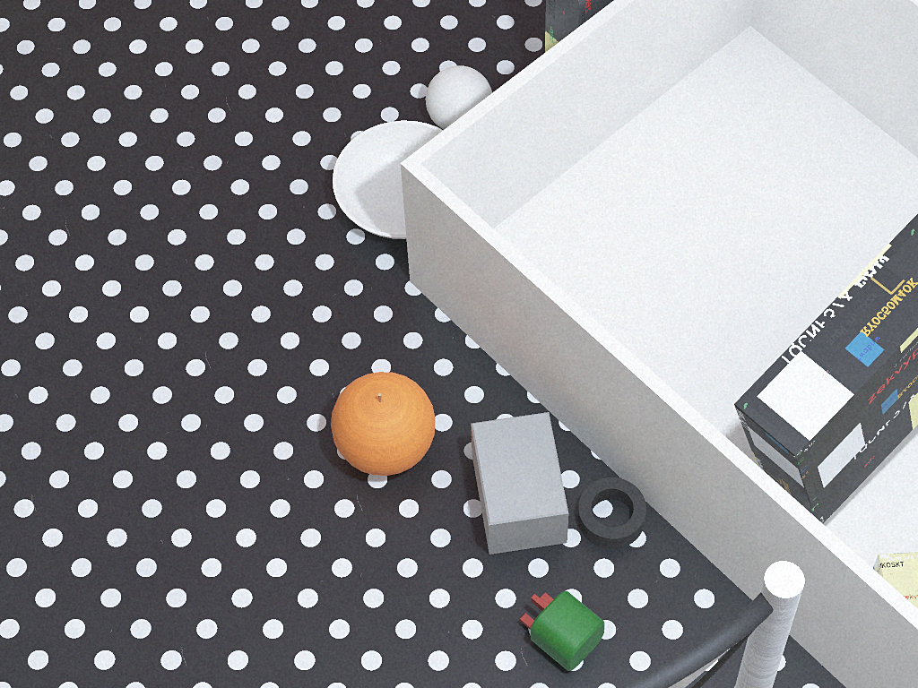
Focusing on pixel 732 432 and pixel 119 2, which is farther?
pixel 119 2

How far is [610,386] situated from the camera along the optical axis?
1507 mm

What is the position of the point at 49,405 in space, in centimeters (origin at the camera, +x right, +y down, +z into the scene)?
(-32.4, 4.9, 164.9)

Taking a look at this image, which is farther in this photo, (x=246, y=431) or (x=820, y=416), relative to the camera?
(x=246, y=431)

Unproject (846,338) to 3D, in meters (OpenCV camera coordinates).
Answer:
(0.262, -0.004, 1.409)

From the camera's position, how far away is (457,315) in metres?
1.661

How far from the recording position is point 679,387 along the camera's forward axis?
5.384ft

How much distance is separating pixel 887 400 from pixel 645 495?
22.0cm

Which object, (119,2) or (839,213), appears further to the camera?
(119,2)

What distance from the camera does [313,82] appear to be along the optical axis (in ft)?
5.905

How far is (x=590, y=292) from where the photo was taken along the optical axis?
168.6cm

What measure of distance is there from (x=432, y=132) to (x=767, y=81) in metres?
0.295

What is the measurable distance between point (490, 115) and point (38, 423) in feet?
1.414

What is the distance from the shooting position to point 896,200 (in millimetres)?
1723

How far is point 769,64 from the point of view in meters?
1.795

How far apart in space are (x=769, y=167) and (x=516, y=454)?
36.6cm

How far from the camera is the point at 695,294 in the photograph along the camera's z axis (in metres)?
1.683
